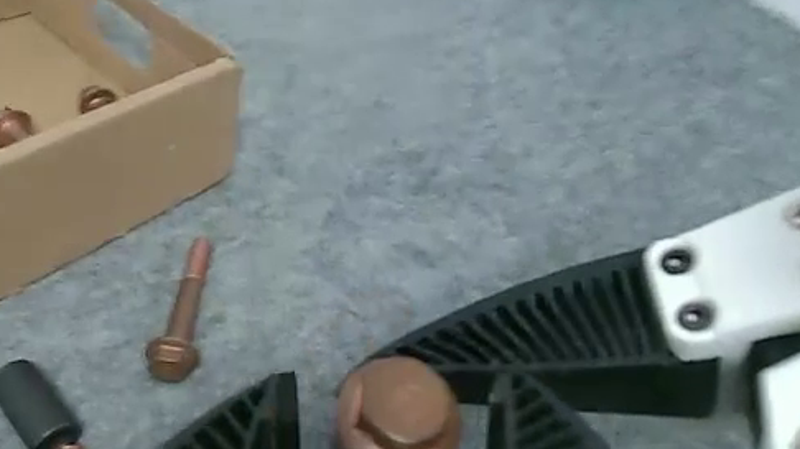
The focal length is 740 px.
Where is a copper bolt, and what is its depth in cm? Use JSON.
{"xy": [397, 411], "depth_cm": 11.8}
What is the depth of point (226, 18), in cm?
46.6
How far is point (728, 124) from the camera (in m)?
0.467
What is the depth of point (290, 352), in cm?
30.7
